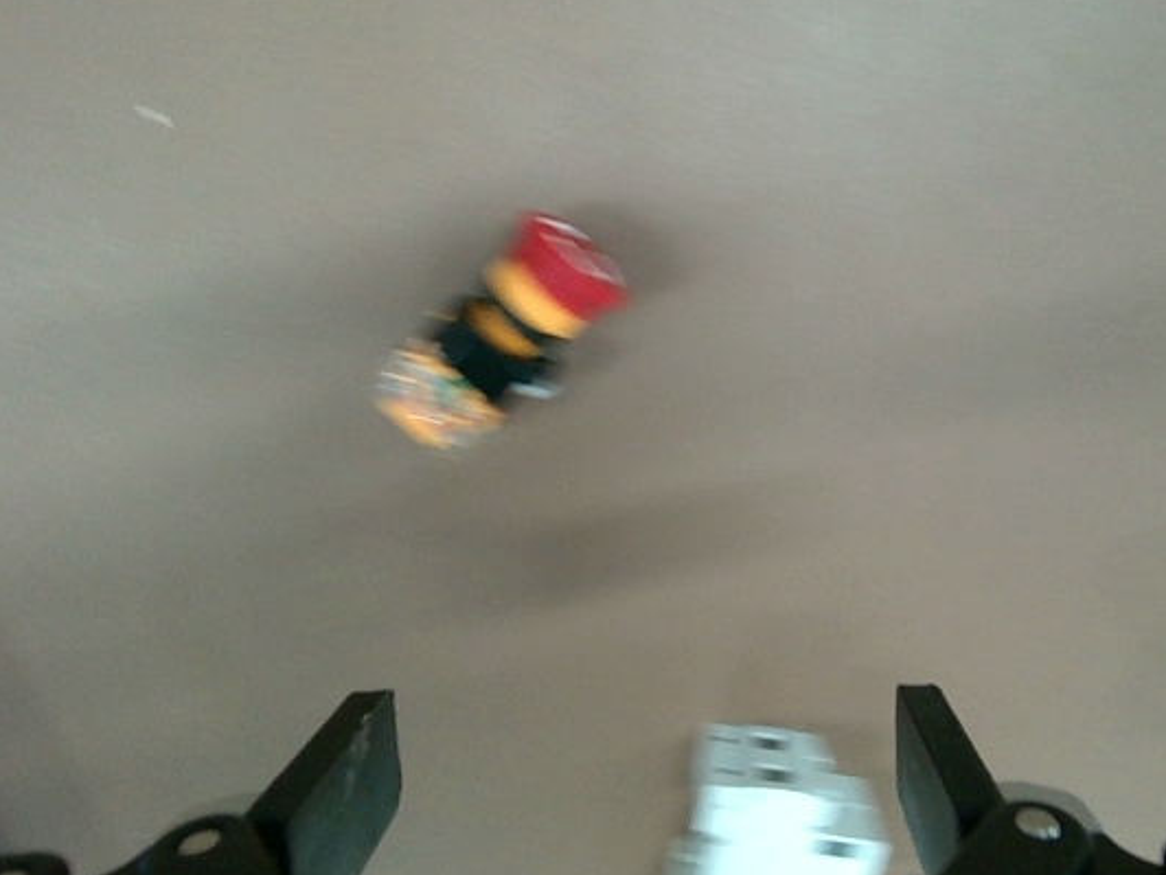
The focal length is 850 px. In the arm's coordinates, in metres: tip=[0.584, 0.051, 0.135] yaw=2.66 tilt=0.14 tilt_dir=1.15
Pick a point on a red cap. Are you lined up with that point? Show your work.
Red cap: pixel (581, 279)
Spot straight below the gripper: (663, 463)
Error right in the image ≈ -0.021 m
Error up in the image ≈ 0.069 m
Image right, in the arm's axes = (cos(yaw), sin(yaw)) = (cos(2.66), sin(2.66)) = (-0.886, 0.463)
Image up, in the arm's axes = (-sin(yaw), cos(yaw)) = (-0.463, -0.886)
Move = error right × image right + error up × image up = -0.021 × (-0.886, 0.463) + 0.069 × (-0.463, -0.886) = (-0.013, -0.071) m
Goal = tip + move = (0.584, 0.051) + (-0.013, -0.071) = (0.571, -0.020) m
Length of the move = √((-0.013)² + (-0.071)²) = 0.072 m
Lined up (within 0.02 m)? 0.072 ≥ 0.02, so no
